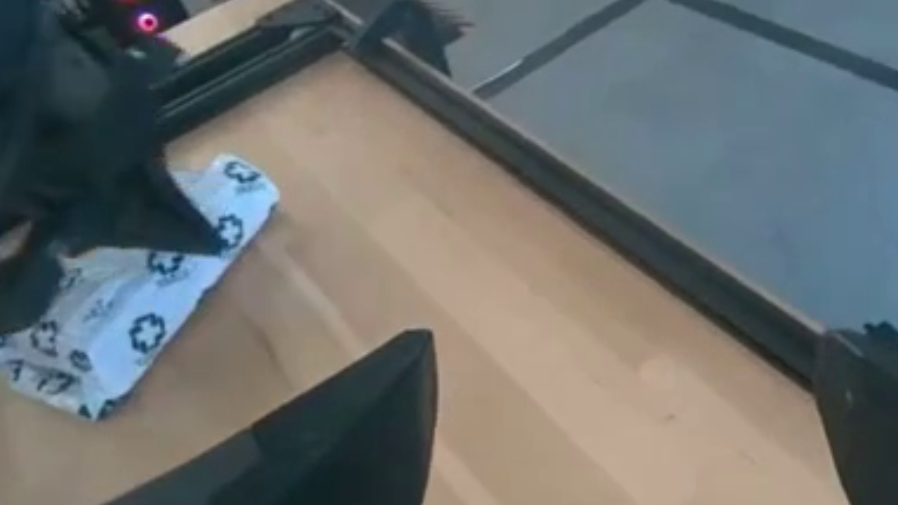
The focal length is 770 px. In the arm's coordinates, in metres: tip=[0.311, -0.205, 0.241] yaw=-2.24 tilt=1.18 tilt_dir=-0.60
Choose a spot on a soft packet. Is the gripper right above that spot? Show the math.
Soft packet: pixel (121, 287)
Going straight down, the gripper lands: below the image
Offset right in the image ≈ -0.302 m
Offset up in the image ≈ 0.235 m
Image right, in the arm's axes = (cos(yaw), sin(yaw)) = (cos(-2.24), sin(-2.24)) = (-0.620, -0.784)
Image up, in the arm's axes = (-sin(yaw), cos(yaw)) = (0.784, -0.620)
Move = offset right * image right + offset up * image up = -0.302 * (-0.620, -0.784) + 0.235 * (0.784, -0.620) = (0.371, 0.091) m
Target = tip + move = (0.311, -0.205) + (0.371, 0.091) = (0.682, -0.114) m
Distance to move = sqrt(0.371^2 + 0.091^2) = 0.382 m
Lined up (within 0.02 m)? 0.382 >= 0.02, so no
